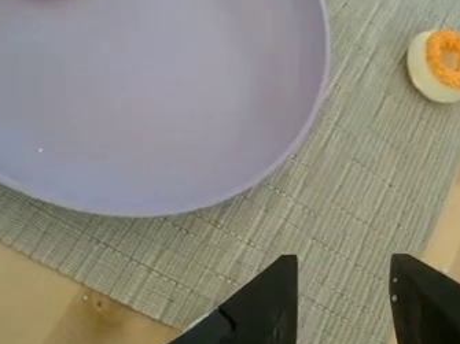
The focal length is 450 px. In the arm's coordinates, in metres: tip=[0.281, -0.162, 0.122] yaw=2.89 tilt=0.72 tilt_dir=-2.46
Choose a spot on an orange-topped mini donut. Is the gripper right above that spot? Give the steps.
Orange-topped mini donut: pixel (442, 65)
Going straight down, the gripper lands at: (196, 281)
Offset right in the image ≈ 0.139 m
Offset up in the image ≈ 0.131 m
Image right, in the arm's axes = (cos(yaw), sin(yaw)) = (cos(2.89), sin(2.89)) = (-0.969, 0.249)
Image up, in the arm's axes = (-sin(yaw), cos(yaw)) = (-0.249, -0.969)
Move = offset right × image right + offset up × image up = 0.139 × (-0.969, 0.249) + 0.131 × (-0.249, -0.969) = (-0.167, -0.092) m
Target = tip + move = (0.281, -0.162) + (-0.167, -0.092) = (0.114, -0.254) m
Distance to move = √((-0.167)² + (-0.092)²) = 0.191 m
Lined up (within 0.02 m)? 0.191 ≥ 0.02, so no
